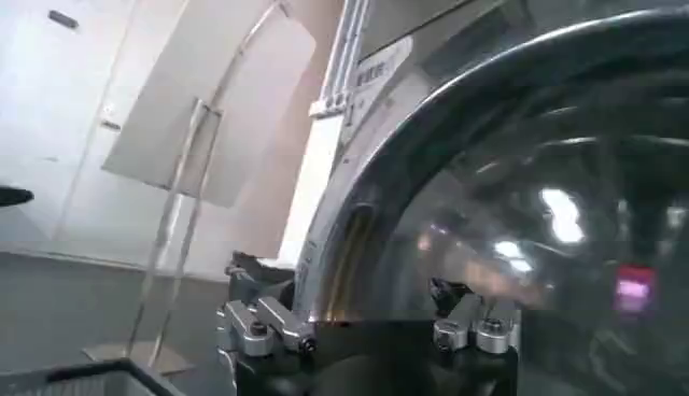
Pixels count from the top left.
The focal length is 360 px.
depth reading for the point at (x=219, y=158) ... 4.9 feet
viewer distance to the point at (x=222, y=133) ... 4.9 feet
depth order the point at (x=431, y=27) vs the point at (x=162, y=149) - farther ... the point at (x=162, y=149)
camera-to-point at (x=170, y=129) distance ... 4.4 feet
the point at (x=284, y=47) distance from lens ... 5.2 feet
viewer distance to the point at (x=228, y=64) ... 4.7 feet
